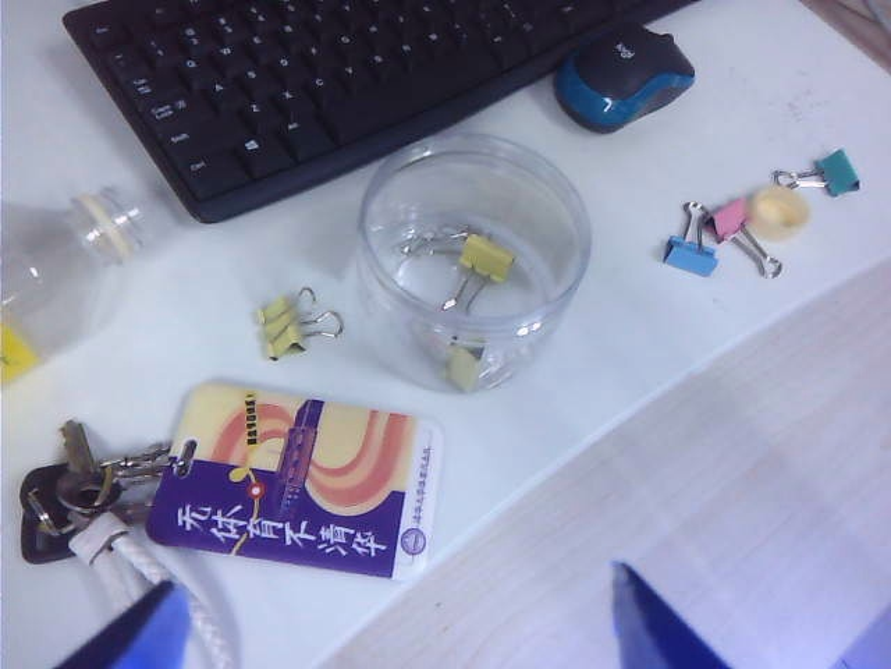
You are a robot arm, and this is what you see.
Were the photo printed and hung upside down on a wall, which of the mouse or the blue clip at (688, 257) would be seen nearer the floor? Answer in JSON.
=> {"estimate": "the mouse"}
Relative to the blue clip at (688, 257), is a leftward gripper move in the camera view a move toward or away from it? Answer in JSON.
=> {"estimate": "away from"}
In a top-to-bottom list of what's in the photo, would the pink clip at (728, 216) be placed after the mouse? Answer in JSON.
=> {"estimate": "yes"}
